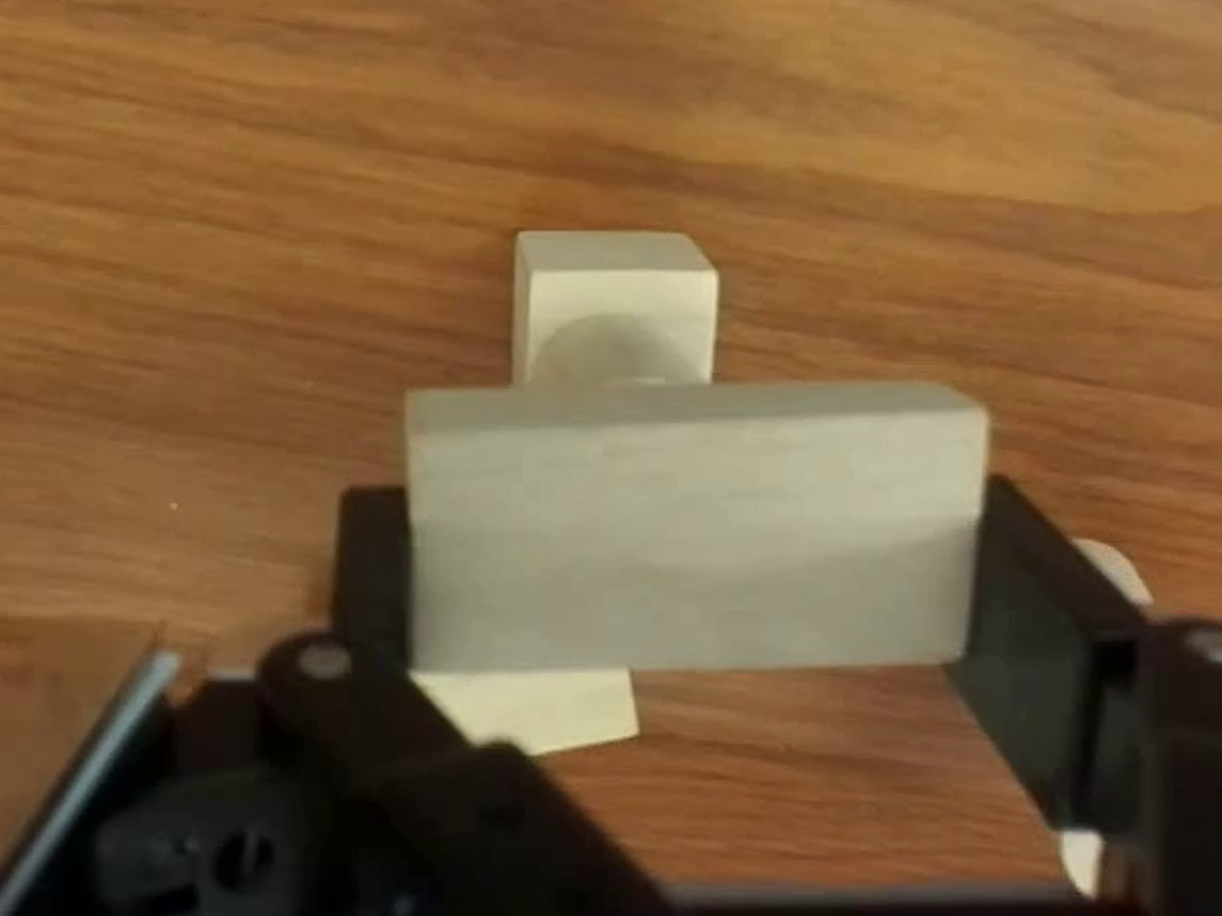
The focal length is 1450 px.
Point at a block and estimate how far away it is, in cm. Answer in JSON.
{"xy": [695, 535], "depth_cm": 15.2}
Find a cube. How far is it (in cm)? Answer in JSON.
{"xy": [618, 269], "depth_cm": 23.7}
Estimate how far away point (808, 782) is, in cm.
31.6
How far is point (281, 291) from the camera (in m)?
0.27
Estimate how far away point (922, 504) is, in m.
0.15
